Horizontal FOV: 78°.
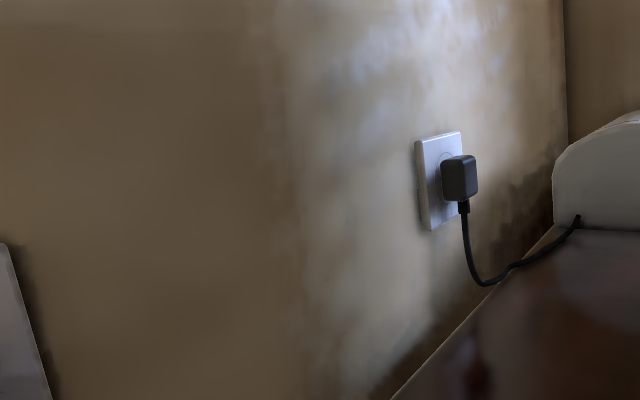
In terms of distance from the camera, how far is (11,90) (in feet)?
0.479

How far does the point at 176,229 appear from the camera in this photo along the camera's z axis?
19.3 centimetres

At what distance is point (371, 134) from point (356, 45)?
67mm

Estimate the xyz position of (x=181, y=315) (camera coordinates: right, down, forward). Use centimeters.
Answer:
(-6.8, 5.7, 19.6)

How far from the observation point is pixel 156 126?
186mm

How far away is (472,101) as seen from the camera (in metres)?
0.449

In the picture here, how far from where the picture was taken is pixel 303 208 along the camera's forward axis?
0.256 m

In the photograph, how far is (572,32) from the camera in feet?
2.452

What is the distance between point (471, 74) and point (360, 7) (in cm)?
20.5

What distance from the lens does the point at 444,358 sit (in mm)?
286

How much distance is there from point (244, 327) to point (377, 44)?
23.2cm

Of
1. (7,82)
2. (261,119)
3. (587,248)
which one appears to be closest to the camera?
(7,82)

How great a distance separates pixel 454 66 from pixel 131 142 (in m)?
0.346

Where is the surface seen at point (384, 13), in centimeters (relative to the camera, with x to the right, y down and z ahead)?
(5.2, -15.1, 32.0)

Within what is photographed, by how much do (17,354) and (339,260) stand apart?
0.614ft

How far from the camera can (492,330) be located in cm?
31.2

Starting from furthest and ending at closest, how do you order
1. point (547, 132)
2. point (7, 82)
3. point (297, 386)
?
point (547, 132)
point (297, 386)
point (7, 82)

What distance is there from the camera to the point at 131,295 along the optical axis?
17.8 cm

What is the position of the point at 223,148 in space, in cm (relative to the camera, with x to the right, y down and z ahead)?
(-5.2, -2.8, 21.2)

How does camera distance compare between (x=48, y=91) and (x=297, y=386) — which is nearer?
(x=48, y=91)

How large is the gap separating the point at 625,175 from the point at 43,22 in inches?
21.88

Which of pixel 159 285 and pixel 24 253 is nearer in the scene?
pixel 24 253

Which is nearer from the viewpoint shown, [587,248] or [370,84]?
[370,84]
